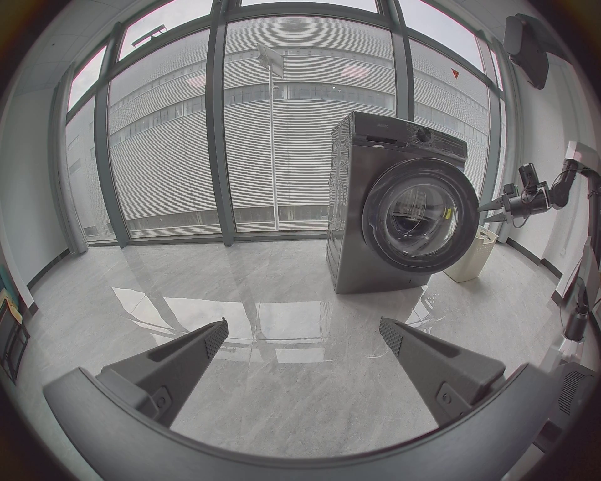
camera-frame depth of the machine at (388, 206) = 602 millimeters
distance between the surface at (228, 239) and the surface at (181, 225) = 581 millimeters
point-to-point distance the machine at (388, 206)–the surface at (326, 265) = 605 millimeters
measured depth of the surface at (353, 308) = 753 millimeters
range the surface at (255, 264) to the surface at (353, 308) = 700 millimeters
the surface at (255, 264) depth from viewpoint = 1108 millimeters
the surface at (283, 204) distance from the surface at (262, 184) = 247 millimeters
